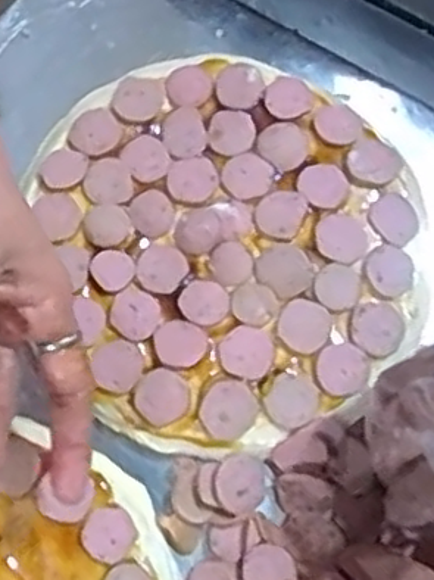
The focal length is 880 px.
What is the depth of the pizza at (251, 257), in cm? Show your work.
Edges: (25, 198), (422, 198)
Real size ≈ 19.5 cm
Apparent size = 422 − 25 = 397 px
Distance from the camera = focal length × real size ÷ apparent size = 880 × 19.5 ÷ 397 = 43.2 cm
